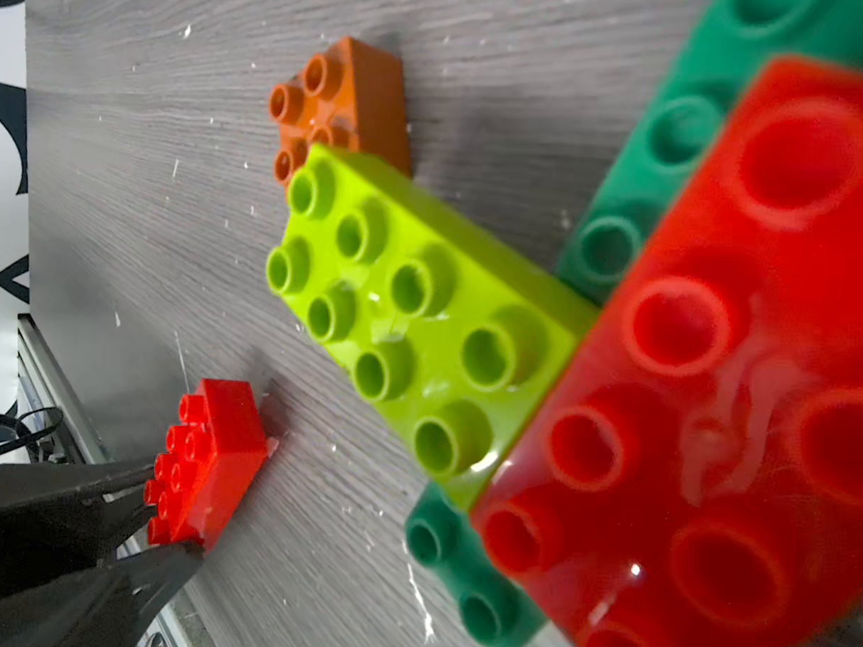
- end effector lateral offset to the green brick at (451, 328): Right: 1.2 cm
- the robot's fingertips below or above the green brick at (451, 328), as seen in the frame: Below
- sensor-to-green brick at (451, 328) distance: 7.5 cm
